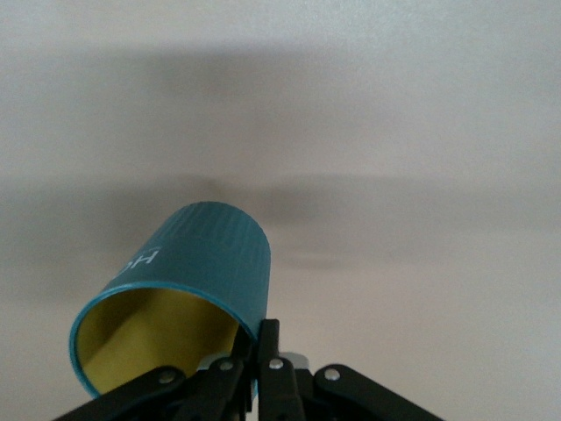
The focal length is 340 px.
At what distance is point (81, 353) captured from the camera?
5.81 inches

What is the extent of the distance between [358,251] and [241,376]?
220 millimetres

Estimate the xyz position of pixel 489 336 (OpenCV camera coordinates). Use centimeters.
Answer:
(22.3, 13.4, 36.2)

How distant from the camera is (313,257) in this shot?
323 mm

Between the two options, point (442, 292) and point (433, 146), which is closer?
point (433, 146)

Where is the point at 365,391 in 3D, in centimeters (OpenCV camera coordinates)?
(2.5, 5.3, 10.0)

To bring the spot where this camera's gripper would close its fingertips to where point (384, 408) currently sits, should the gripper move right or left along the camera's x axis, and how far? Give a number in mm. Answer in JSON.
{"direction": "right", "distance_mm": 39}

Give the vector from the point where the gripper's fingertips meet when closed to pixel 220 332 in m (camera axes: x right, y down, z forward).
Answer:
(-0.026, 0.011, 0.035)

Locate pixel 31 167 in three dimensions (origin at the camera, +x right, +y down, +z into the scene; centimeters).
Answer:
(-21.6, -3.9, 29.0)

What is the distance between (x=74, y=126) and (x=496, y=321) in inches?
17.34

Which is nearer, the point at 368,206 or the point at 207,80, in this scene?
the point at 207,80

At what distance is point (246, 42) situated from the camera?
238 mm

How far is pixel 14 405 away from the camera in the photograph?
455mm

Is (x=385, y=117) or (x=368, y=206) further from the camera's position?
(x=368, y=206)

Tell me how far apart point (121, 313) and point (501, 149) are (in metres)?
0.29

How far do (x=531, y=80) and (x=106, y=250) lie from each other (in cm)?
38.5

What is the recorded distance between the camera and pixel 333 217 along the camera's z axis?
0.30 metres

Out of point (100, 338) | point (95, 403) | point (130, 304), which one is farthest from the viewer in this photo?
point (130, 304)

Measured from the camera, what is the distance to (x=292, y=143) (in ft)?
0.89

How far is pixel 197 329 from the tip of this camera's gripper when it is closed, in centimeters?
5.6

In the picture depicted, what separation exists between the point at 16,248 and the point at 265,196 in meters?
0.26

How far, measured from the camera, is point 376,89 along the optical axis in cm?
24.9

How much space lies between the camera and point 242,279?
0.480 feet

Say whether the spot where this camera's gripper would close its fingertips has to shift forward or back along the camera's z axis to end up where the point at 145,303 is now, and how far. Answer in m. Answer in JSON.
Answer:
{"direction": "forward", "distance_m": 0.031}

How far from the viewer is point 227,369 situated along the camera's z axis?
11.4 centimetres

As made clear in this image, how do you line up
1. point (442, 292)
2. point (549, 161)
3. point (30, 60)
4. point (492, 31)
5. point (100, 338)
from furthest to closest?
1. point (442, 292)
2. point (549, 161)
3. point (30, 60)
4. point (492, 31)
5. point (100, 338)

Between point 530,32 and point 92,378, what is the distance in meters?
0.33
